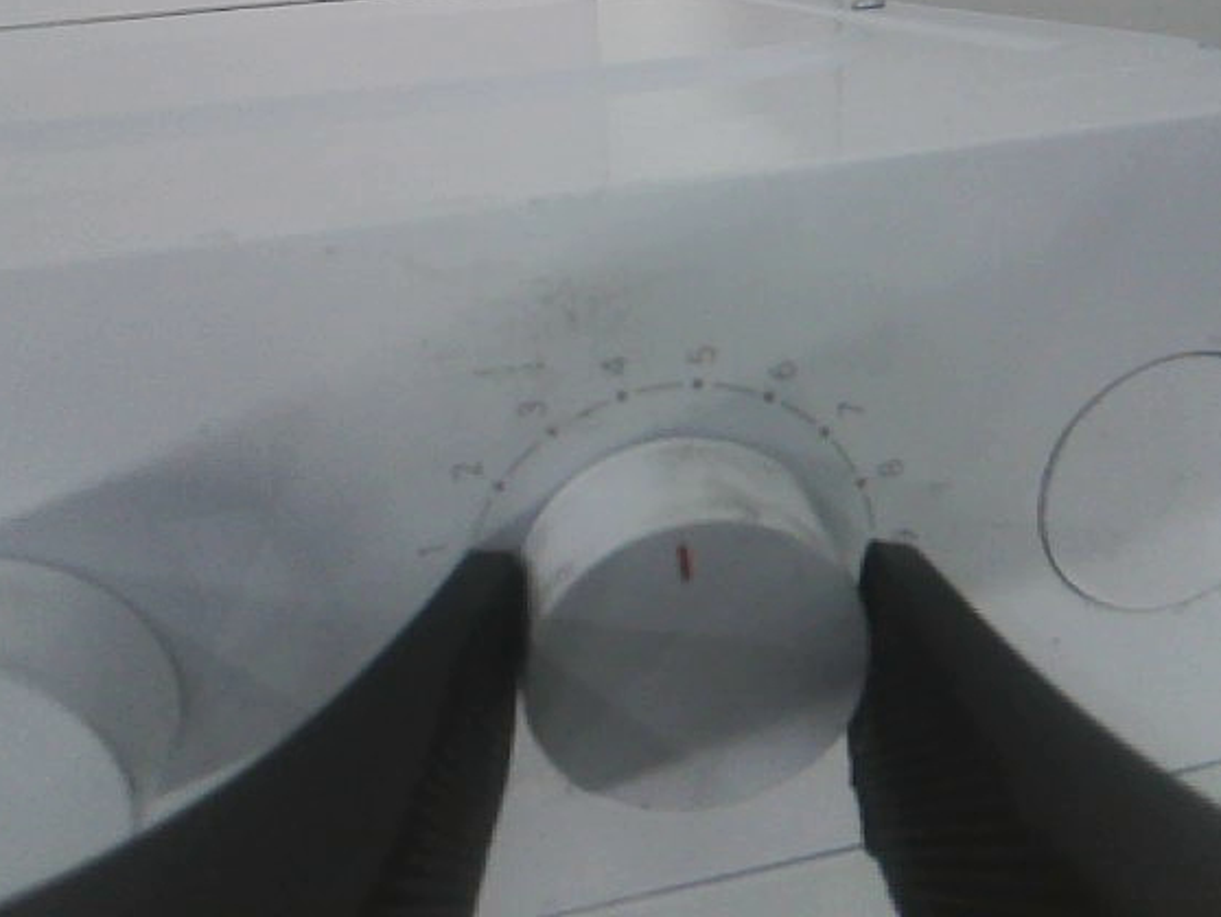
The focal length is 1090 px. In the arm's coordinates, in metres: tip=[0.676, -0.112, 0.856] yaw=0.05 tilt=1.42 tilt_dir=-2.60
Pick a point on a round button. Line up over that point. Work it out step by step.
Round button: pixel (1169, 482)
Where the gripper would land: (677, 634)
Error right in the image ≈ -0.010 m (measured parallel to the ground, though from here the point appears right of the landing spot)
Error up in the image ≈ -0.001 m
Image right, in the arm's axes = (cos(yaw), sin(yaw)) = (cos(0.05), sin(0.05)) = (0.999, 0.050)
Image up, in the arm's axes = (-sin(yaw), cos(yaw)) = (-0.050, 0.999)
Move = error right * image right + error up * image up = -0.010 * (0.999, 0.050) + (-0.001) * (-0.050, 0.999) = (-0.010, -0.001) m
Target = tip + move = (0.676, -0.112) + (-0.010, -0.001) = (0.666, -0.113) m
Distance to move = sqrt((-0.010)^2 + (-0.001)^2) = 0.010 m
Already lined up (within 0.02 m)? 0.010 < 0.02, so yes
